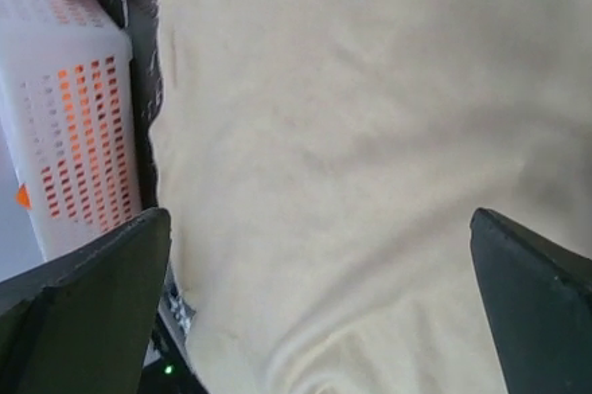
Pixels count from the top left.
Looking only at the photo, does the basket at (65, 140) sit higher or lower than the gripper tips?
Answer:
Higher.
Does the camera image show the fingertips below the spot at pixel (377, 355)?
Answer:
No.
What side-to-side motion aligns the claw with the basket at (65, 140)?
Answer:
Left 21.9 centimetres.
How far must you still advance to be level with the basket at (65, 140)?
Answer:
Around 21.0 centimetres.
